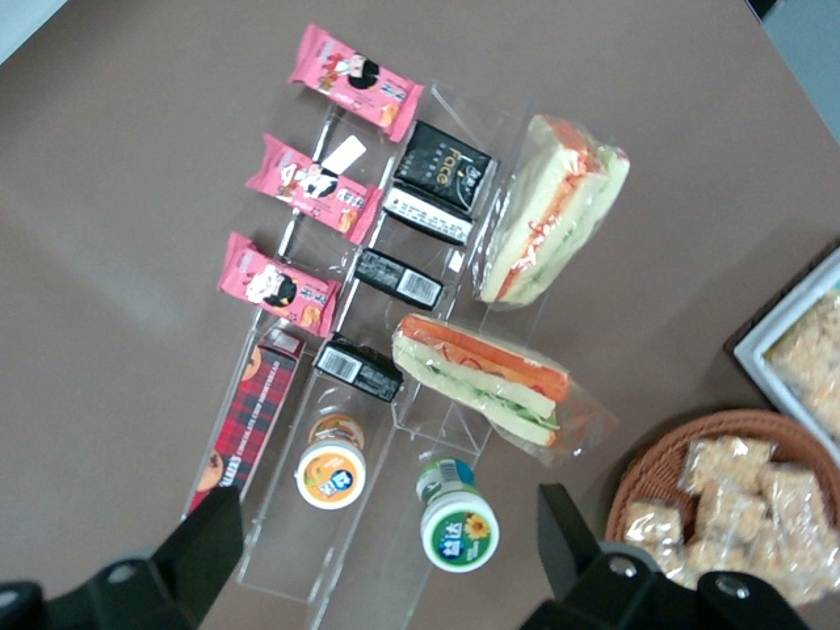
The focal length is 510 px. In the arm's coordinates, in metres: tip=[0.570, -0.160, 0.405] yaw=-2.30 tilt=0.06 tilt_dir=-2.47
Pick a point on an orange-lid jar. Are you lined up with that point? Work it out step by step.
Orange-lid jar: at (330, 474)
Going straight down, the gripper lands at: (395, 339)
Error right in the image ~ -0.055 m
Error up in the image ~ -0.107 m
Image right, in the arm's axes = (cos(yaw), sin(yaw)) = (cos(-2.30), sin(-2.30)) = (-0.666, -0.746)
Image up, in the arm's axes = (-sin(yaw), cos(yaw)) = (0.746, -0.666)
Move = error right * image right + error up * image up = -0.055 * (-0.666, -0.746) + (-0.107) * (0.746, -0.666) = (-0.043, 0.112) m
Goal = tip + move = (0.570, -0.160) + (-0.043, 0.112) = (0.527, -0.048) m
Distance to move = sqrt((-0.043)**2 + 0.112**2) = 0.120 m
Lined up (within 0.02 m)? 0.120 >= 0.02, so no
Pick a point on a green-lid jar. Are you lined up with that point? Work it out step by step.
Green-lid jar: at (458, 526)
Going straight down, the gripper lands at: (395, 339)
Error right in the image ~ 0.041 m
Error up in the image ~ -0.123 m
Image right, in the arm's axes = (cos(yaw), sin(yaw)) = (cos(-2.30), sin(-2.30)) = (-0.666, -0.746)
Image up, in the arm's axes = (-sin(yaw), cos(yaw)) = (0.746, -0.666)
Move = error right * image right + error up * image up = 0.041 * (-0.666, -0.746) + (-0.123) * (0.746, -0.666) = (-0.119, 0.051) m
Goal = tip + move = (0.570, -0.160) + (-0.119, 0.051) = (0.451, -0.109) m
Distance to move = sqrt((-0.119)**2 + 0.051**2) = 0.129 m
Lined up (within 0.02 m)? 0.129 >= 0.02, so no
